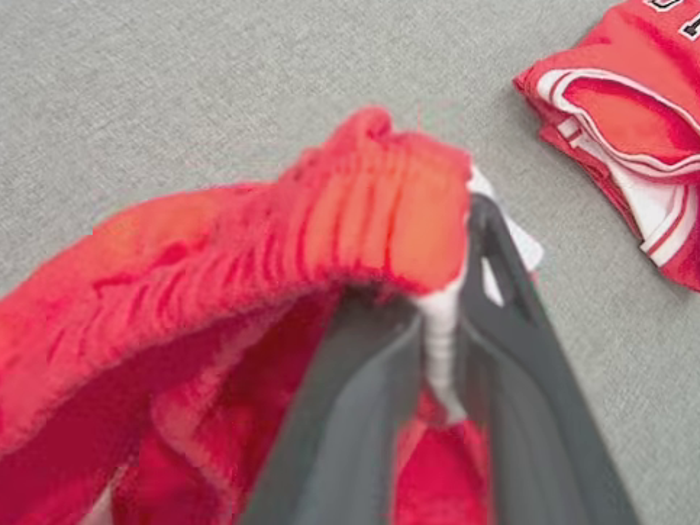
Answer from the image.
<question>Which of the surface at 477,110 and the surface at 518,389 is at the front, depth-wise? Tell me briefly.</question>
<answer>The surface at 518,389 is the nearer one.</answer>
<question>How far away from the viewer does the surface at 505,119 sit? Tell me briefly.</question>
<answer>The camera is 40.8 centimetres from the surface at 505,119.</answer>
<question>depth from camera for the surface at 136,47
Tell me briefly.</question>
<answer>I'd say 36.4 centimetres.</answer>
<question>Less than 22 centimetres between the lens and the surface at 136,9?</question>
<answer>no</answer>
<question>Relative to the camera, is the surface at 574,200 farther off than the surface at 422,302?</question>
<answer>yes</answer>
